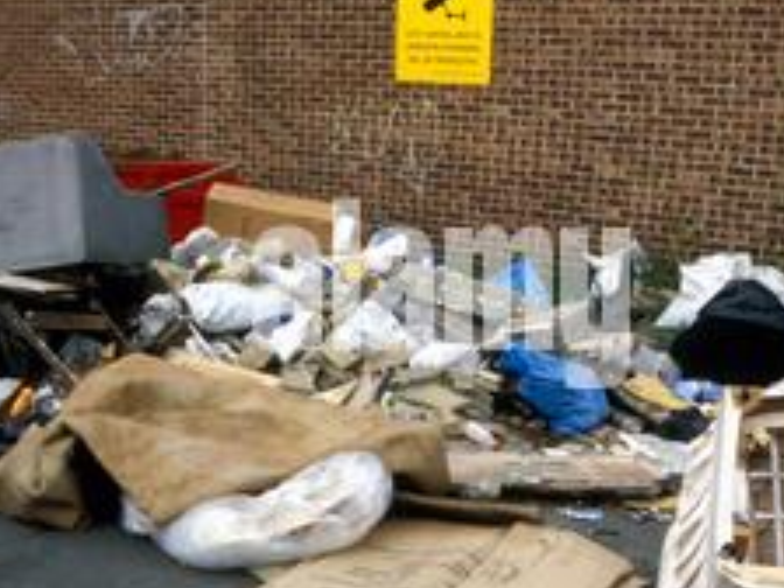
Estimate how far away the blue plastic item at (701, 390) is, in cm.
690.2
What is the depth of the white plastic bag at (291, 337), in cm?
697.3
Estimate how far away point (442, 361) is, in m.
6.547
